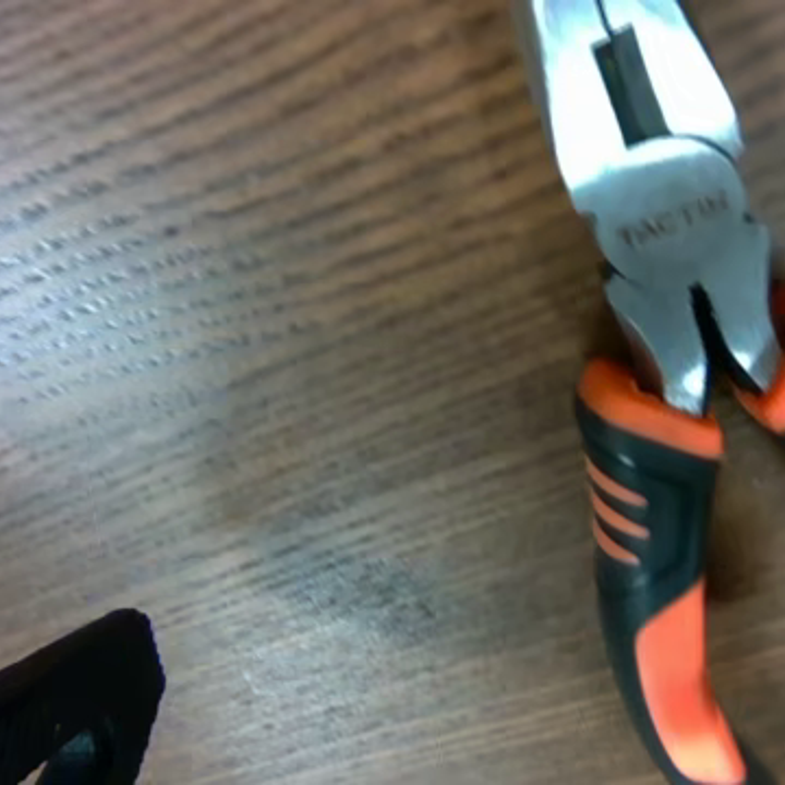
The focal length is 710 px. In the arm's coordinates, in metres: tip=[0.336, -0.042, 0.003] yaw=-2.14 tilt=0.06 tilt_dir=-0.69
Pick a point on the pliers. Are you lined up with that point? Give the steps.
Pliers: at (633, 105)
Spot straight below the gripper: (498, 578)
Error right in the image ≈ 0.013 m
Error up in the image ≈ 0.068 m
Image right, in the arm's axes = (cos(yaw), sin(yaw)) = (cos(-2.14), sin(-2.14)) = (-0.539, -0.842)
Image up, in the arm's axes = (-sin(yaw), cos(yaw)) = (0.842, -0.539)
Move = error right · image right + error up · image up = 0.013 · (-0.539, -0.842) + 0.068 · (0.842, -0.539) = (0.050, -0.048) m
Goal = tip + move = (0.336, -0.042) + (0.050, -0.048) = (0.386, -0.090) m
Distance to move = √(0.050² + (-0.048)²) = 0.069 m
Lined up (within 0.02 m)? 0.069 ≥ 0.02, so no
